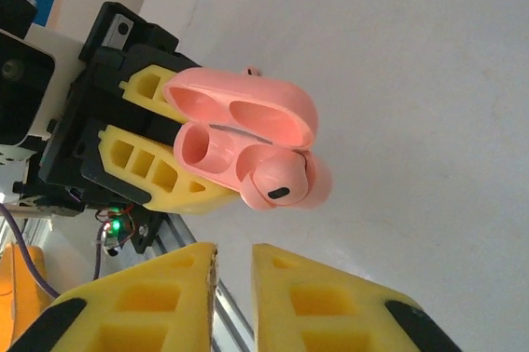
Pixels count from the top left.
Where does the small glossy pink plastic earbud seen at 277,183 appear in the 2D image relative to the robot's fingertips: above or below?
In the 2D image, the small glossy pink plastic earbud seen at 277,183 is above the robot's fingertips.
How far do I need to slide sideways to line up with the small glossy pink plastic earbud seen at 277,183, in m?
0.013 meters to the right or so.
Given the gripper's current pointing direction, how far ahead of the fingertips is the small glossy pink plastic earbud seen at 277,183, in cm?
About 2.2 centimeters along the axis.
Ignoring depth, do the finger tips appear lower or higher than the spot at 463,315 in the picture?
In the picture, the finger tips appear higher than the spot at 463,315.
